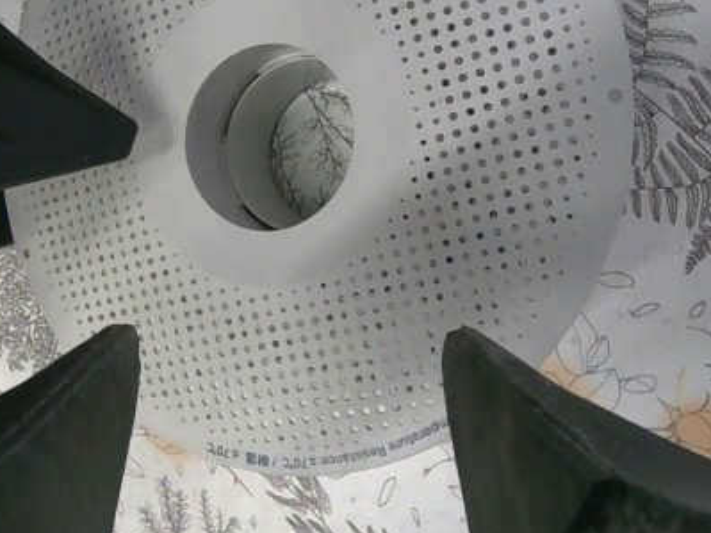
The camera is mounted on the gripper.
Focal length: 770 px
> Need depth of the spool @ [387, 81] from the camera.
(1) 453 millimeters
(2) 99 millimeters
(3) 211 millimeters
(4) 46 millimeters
3
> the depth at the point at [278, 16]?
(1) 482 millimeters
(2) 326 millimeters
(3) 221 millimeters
3
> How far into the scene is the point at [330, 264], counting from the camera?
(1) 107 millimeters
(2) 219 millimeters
2
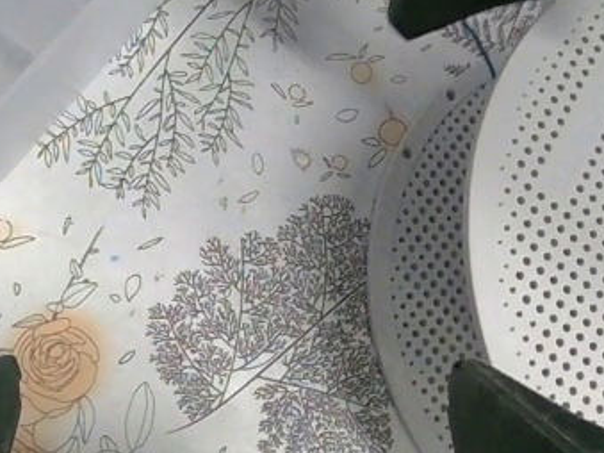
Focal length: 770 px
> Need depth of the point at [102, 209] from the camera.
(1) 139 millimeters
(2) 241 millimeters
2
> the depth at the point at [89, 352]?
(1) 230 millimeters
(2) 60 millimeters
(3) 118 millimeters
1
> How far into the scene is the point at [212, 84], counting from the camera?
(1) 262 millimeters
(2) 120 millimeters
1
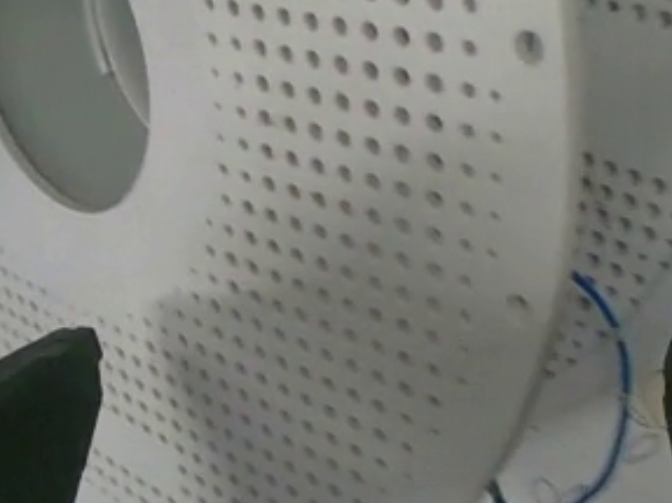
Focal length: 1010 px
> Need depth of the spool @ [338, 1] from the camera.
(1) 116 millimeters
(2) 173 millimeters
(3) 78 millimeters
1
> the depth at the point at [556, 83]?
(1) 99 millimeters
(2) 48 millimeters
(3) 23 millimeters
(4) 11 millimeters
1
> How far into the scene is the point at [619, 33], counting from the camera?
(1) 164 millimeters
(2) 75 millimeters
1
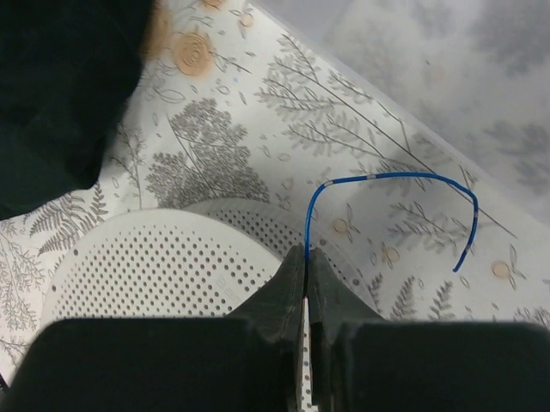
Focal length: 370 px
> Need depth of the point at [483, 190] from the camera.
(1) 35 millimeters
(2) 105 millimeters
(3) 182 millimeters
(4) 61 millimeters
3
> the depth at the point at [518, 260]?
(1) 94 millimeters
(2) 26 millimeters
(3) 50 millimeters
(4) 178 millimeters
4
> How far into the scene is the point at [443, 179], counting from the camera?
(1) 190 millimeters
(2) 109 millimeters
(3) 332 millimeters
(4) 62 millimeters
1
